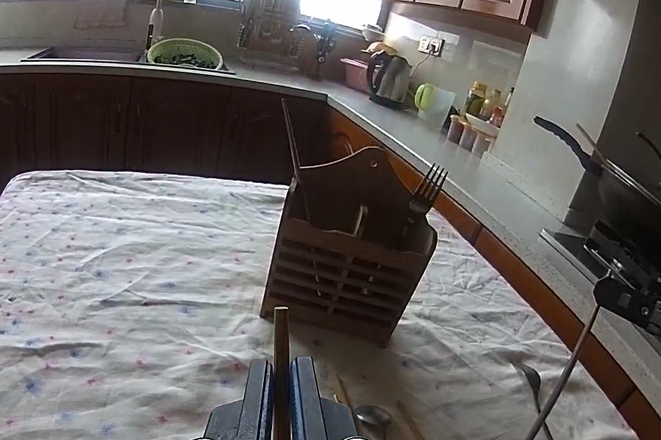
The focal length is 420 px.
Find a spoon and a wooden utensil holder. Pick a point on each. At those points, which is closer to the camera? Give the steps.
Spoon: pixel (374, 418), depth ≈ 34.0 cm
Wooden utensil holder: pixel (347, 260), depth ≈ 38.7 cm
Comparison: 34.0 < 38.7
Closer: spoon
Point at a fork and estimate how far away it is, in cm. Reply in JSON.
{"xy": [425, 196], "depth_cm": 40.6}
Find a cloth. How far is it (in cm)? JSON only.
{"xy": [95, 307], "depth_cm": 38.2}
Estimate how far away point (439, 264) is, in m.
0.620
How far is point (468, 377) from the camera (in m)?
0.416
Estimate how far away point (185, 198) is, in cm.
60.7
